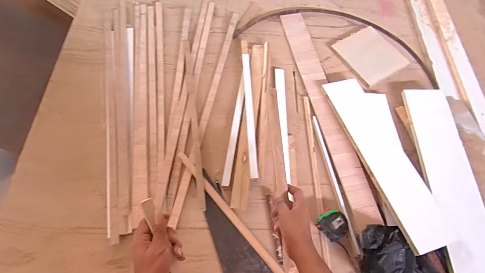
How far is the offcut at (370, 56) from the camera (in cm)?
91.8
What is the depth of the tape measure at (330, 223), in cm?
67.3
